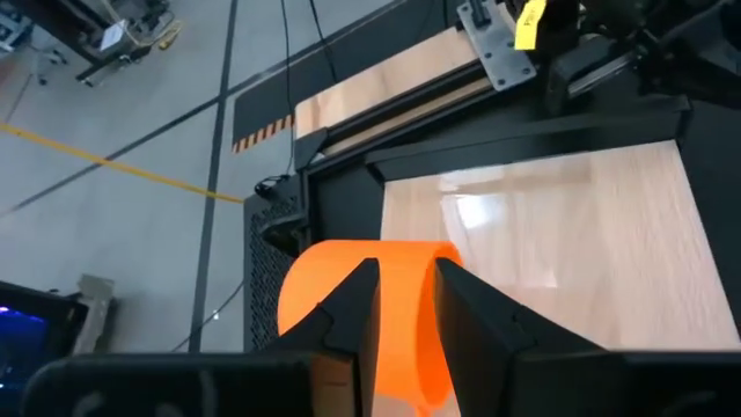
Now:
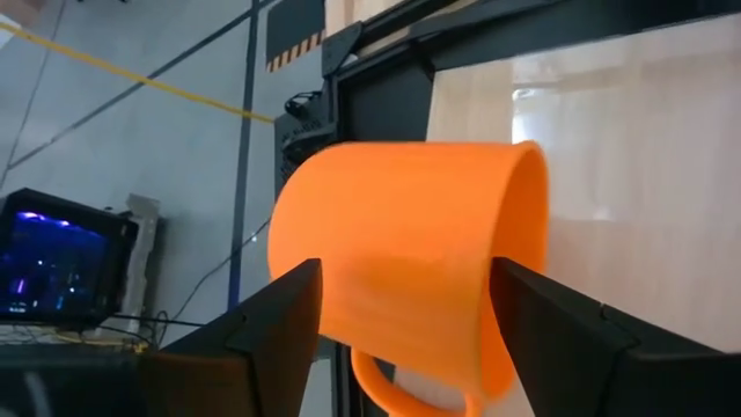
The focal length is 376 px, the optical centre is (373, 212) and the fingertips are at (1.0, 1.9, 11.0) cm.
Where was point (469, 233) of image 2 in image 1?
[406, 302]
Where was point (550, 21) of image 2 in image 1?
[460, 153]
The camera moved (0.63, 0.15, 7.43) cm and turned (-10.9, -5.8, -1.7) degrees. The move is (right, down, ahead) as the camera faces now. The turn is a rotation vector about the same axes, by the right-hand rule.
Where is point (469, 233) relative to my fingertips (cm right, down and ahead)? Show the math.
In image 1: (406, 302)
Lens distortion: small
Corrected for the turn = (406, 302) rotated by (10.9, 5.8, 1.7) degrees = (442, 231)
Disparity in x = 442 − 469 = -27 px
Pixels from centre = 442 − 373 = 69 px
Depth = (focal length × move right − pixels from centre × move ahead) / disparity = (376 × 0.63 − 69 × 7.43) / (-27) = (236.88 − 512.67) / (-27) = -275.79 / (-27) = 10.2 cm
Right of the camera = (x − centre x) × depth / focal length = (469 − 373) × 10.2 / 376 = 2.6 cm
Down from the camera = (y − centre y) × depth / focal length = (233 − 212) × 10.2 / 376 = 0.6 cm
From the fingertips = (right, down, depth) − fingertips = (2.6, 0.6, 10.2) − (1.0, 1.9, 11.0) = (1.6, -1.3, -0.8) cm
Is that point where the fingertips would close? maybe
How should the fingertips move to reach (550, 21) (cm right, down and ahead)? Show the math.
In image 1: (460, 153)
Lens distortion: small
Corrected for the turn = (460, 153) rotated by (10.9, 5.8, 1.7) degrees = (510, 77)
Disparity in y = 77 − 21 = 56 px
Pixels from centre = 77 − 212 = -135 px
Depth = (focal length × move down − pixels from centre × move ahead) / disparity = (376 × 0.15 − (-135) × 7.43) / 56 = (56.4 − (-1003.05)) / 56 = 1059.45 / 56 = 18.9 cm
Right of the camera = (x − centre x) × depth / focal length = (550 − 373) × 18.9 / 376 = 8.9 cm
Down from the camera = (y − centre y) × depth / focal length = (21 − 212) × 18.9 / 376 = -9.6 cm
From the fingertips = (right, down, depth) − fingertips = (8.9, -9.6, 18.9) − (1.0, 1.9, 11.0) = (7.9, -11.5, 7.9) cm
Is that point where the fingertips would close? no
